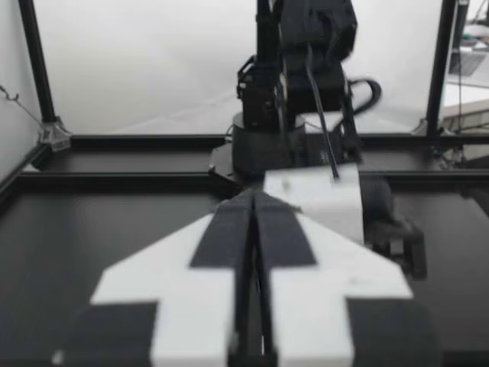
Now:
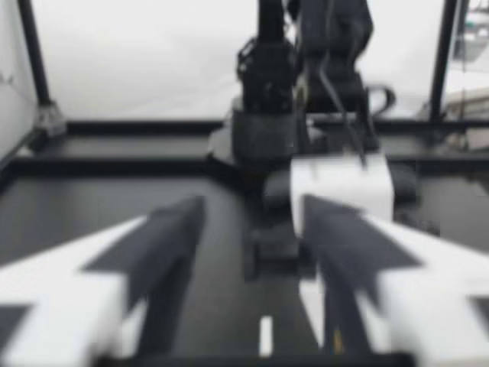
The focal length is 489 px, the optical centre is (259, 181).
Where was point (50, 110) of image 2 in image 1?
[54, 126]
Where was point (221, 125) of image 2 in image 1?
[222, 141]
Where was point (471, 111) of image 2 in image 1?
[468, 126]
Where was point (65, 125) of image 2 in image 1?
[69, 140]
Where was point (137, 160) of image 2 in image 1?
[140, 177]
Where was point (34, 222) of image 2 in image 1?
[40, 239]
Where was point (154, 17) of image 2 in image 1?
[157, 35]
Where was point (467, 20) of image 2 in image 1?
[464, 32]
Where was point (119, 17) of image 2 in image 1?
[122, 35]
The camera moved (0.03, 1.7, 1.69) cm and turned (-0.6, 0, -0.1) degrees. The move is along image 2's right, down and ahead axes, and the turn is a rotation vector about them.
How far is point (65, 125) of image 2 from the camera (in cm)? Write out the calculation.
In image 1: (69, 140)
Lens distortion: small
Corrected for the turn = (69, 140) rotated by (0.6, 0, 0.1) degrees = (69, 135)
Parallax in y = 135 − 125 = 10 px
Pixels from centre = 135 − 181 = -46 px
Depth = (focal length × move down − pixels from centre × move ahead) ÷ parallax = (489 × 1.7 − (-46) × 1.69) ÷ 10 = (831.3 − (-77.74)) ÷ 10 = 909.04 ÷ 10 = 90.9 cm
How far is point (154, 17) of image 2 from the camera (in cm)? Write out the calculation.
In image 1: (157, 35)
Lens distortion: small
Corrected for the turn = (157, 35) rotated by (0.6, 0, 0.1) degrees = (157, 29)
Parallax in y = 29 − 17 = 12 px
Pixels from centre = 29 − 181 = -152 px
Depth = (focal length × move down − pixels from centre × move ahead) ÷ parallax = (489 × 1.7 − (-152) × 1.69) ÷ 12 = (831.3 − (-256.88)) ÷ 12 = 1088.18 ÷ 12 = 90.7 cm
